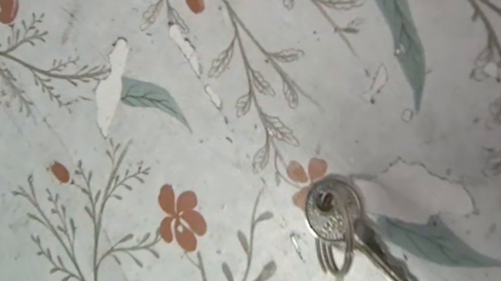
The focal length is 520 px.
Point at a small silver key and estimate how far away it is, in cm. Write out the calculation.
Location: (342, 226)
Opposite edges: (327, 272), (379, 235)
Size in the image = sqrt((379 - 327)^2 + (272 - 235)^2) = 64 px
Physical size ≈ 1.8 cm
Depth = focal length * physical size / size in the image = 520 * 1.8 / 64 = 14.6 cm
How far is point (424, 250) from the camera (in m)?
0.135
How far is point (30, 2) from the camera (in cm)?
18.5
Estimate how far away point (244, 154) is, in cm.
15.4
